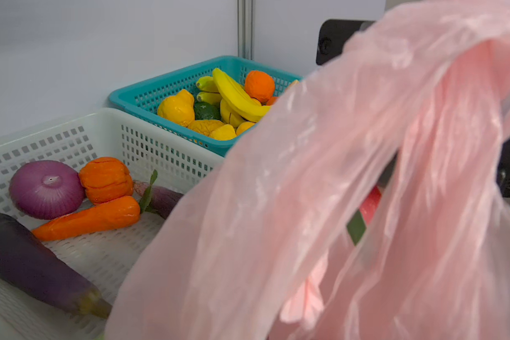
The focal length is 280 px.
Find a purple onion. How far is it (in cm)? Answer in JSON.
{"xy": [47, 192], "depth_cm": 35.1}
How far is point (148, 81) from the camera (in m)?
0.533
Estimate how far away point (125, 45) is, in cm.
48.0
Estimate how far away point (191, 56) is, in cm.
61.8
